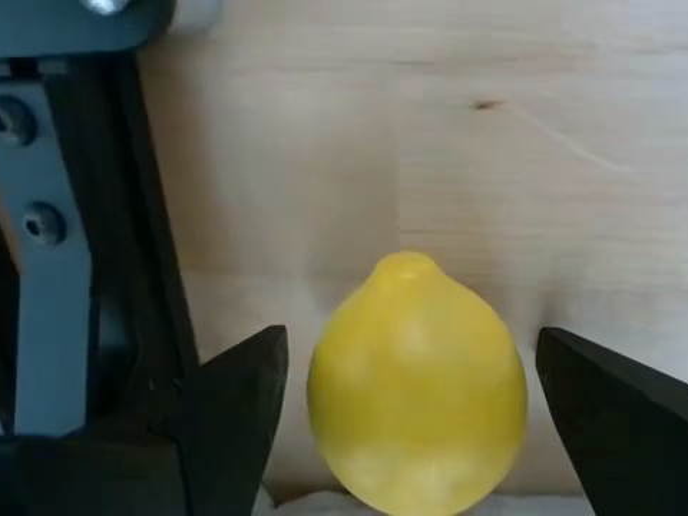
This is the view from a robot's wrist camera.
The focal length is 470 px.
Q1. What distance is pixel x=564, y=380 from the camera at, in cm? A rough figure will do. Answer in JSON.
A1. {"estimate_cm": 9}

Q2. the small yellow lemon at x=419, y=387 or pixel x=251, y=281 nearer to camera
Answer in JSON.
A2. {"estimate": "small yellow lemon at x=419, y=387"}

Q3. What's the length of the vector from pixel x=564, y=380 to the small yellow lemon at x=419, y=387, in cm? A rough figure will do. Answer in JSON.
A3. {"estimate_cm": 3}

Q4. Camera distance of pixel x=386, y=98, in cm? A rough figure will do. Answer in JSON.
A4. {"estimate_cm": 10}

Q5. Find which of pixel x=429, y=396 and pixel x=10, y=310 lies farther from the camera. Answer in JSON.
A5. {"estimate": "pixel x=10, y=310"}

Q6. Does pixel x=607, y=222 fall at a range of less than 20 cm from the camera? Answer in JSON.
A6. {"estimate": true}

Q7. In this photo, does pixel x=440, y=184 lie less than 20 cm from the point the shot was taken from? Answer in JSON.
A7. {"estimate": true}

